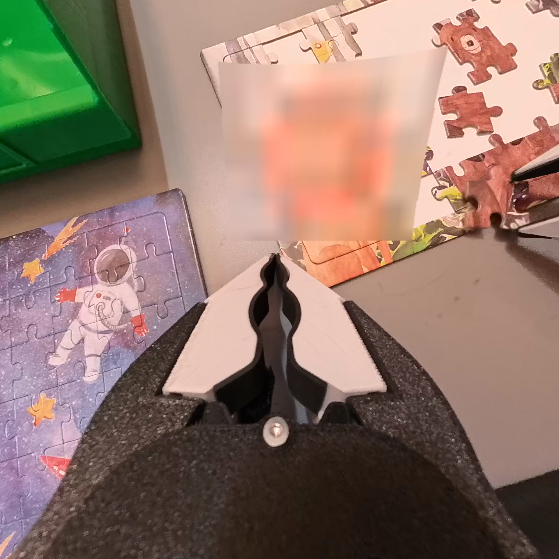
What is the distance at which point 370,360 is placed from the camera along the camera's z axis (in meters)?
0.072

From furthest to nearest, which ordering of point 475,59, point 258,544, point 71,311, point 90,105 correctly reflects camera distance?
1. point 475,59
2. point 71,311
3. point 90,105
4. point 258,544

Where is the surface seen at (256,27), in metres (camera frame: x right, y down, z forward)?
(-0.019, -0.209, 0.195)

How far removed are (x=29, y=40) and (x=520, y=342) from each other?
1.432ft

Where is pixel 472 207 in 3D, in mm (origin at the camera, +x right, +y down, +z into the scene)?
(128, -48, 156)

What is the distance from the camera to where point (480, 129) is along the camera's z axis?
0.167 meters

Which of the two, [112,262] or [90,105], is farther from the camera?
[112,262]

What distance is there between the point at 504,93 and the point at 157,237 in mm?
270

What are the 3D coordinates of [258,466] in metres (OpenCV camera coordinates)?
(-0.004, 0.037, 0.046)

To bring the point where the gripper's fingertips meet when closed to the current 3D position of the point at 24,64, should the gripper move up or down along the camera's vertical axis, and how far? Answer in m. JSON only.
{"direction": "up", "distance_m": 0.166}

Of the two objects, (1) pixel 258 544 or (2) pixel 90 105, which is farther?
(2) pixel 90 105

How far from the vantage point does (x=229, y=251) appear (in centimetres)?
15.8

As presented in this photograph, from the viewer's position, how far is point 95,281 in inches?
6.02

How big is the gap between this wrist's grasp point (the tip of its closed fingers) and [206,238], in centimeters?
5.2

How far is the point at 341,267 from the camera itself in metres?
0.152

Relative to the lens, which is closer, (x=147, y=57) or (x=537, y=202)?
(x=537, y=202)

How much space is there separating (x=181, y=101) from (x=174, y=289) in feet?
0.489

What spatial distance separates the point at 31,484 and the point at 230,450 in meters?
0.170

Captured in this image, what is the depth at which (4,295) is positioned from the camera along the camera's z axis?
153 millimetres

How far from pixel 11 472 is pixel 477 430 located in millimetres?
261

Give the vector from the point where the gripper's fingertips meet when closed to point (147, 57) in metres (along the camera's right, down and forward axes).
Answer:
(-0.109, -0.168, 0.041)

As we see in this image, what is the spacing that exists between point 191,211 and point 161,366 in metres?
0.124

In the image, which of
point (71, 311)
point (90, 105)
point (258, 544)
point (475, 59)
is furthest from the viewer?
point (475, 59)

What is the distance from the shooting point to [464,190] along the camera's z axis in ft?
0.521

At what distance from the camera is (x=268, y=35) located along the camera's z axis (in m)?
0.192

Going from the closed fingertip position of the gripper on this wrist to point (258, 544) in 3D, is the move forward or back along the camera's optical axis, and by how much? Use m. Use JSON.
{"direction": "back", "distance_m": 0.115}

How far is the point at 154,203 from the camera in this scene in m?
0.163
